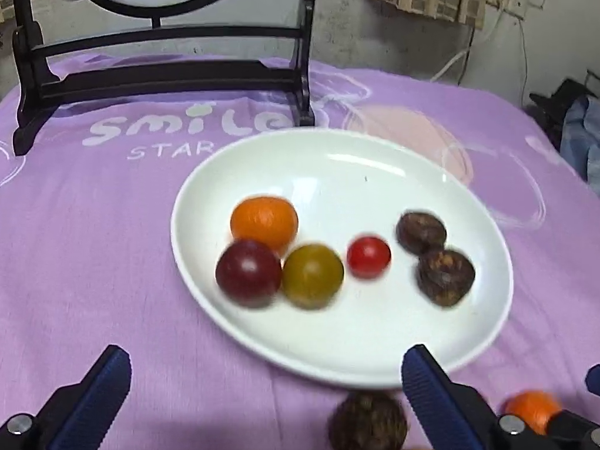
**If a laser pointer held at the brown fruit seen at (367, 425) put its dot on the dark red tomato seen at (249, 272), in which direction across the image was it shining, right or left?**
left

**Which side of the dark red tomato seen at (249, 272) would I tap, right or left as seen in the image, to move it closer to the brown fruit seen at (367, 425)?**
left

